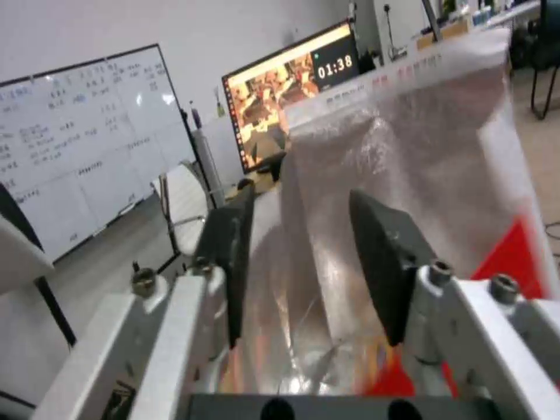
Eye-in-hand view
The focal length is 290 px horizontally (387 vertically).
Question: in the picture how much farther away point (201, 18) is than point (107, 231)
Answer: 0.78 m

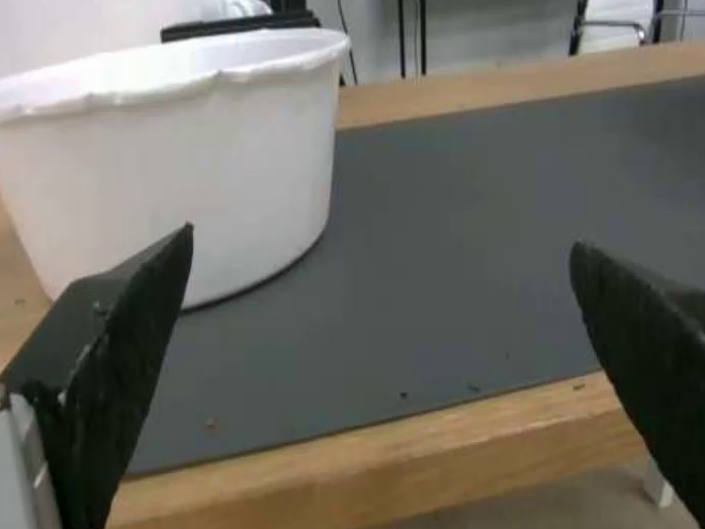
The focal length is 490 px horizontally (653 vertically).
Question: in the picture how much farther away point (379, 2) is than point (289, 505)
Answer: 2.72 m

